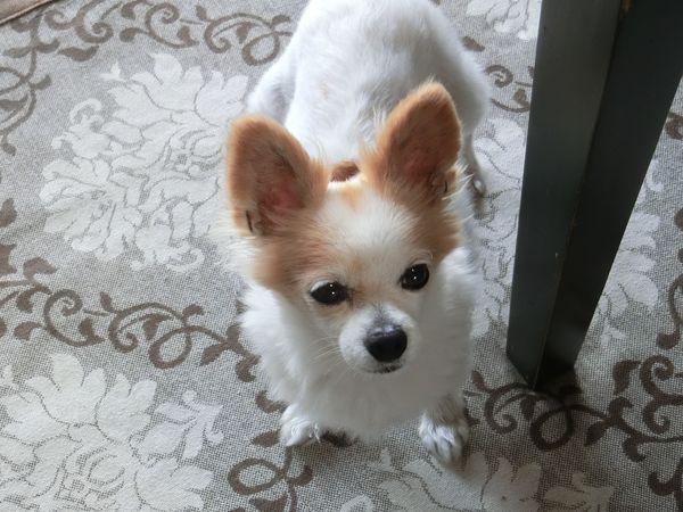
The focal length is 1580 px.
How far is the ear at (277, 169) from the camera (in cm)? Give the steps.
Edge pixels: (267, 118), (267, 237)
True size ≈ 7.2 cm
Size in pixels = 237 − 118 = 119 px
Distance = focal length × true size / size in pixels = 1580 × 7.2 / 119 = 95.6 cm
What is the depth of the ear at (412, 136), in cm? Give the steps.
Edge pixels: (430, 82), (429, 204)
True size ≈ 7.5 cm
Size in pixels = √((430 − 429)² + (204 − 82)²) = 122 px
Distance = focal length × true size / size in pixels = 1580 × 7.5 / 122 = 97.1 cm
